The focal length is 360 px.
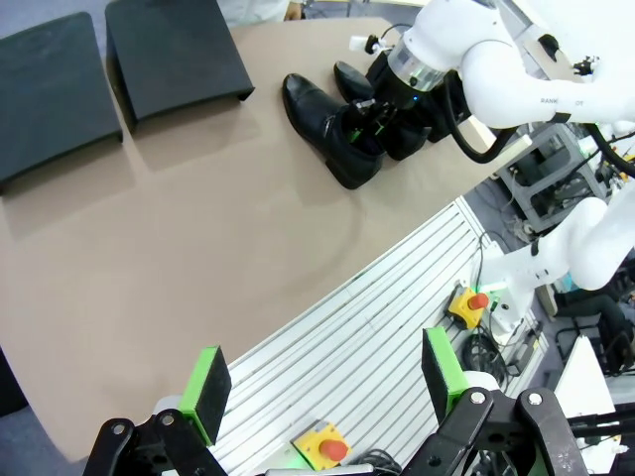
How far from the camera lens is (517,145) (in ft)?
4.167

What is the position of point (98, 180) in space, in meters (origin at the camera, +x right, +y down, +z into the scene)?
(-0.331, -0.095, 0.473)

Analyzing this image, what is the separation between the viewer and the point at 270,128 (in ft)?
2.108

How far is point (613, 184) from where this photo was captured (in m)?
1.919

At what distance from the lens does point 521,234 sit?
2.572 meters

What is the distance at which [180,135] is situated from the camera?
55.8 centimetres

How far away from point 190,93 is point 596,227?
32.09 inches

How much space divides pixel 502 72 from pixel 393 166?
1.248 ft

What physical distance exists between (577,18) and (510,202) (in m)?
1.992

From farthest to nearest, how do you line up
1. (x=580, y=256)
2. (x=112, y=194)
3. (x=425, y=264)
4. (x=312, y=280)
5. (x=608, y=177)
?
(x=608, y=177)
(x=425, y=264)
(x=580, y=256)
(x=312, y=280)
(x=112, y=194)

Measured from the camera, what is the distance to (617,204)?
549 millimetres

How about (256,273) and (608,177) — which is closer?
(256,273)

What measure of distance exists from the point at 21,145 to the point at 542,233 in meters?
3.177

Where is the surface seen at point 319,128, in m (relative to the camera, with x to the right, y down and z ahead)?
(0.005, -0.206, 0.625)

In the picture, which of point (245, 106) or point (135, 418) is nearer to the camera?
point (135, 418)

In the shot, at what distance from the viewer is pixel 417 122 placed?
28.00 inches

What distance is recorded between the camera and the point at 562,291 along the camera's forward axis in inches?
93.69

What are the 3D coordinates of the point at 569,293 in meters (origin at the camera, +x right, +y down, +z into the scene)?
(1.912, 0.376, 2.256)

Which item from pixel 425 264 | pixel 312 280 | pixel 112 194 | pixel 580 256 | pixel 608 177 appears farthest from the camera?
pixel 608 177

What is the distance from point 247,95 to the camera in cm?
60.8

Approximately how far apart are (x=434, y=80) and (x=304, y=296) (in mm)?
390

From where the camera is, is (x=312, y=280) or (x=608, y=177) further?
(x=608, y=177)

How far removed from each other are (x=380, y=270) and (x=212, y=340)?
44.8 centimetres
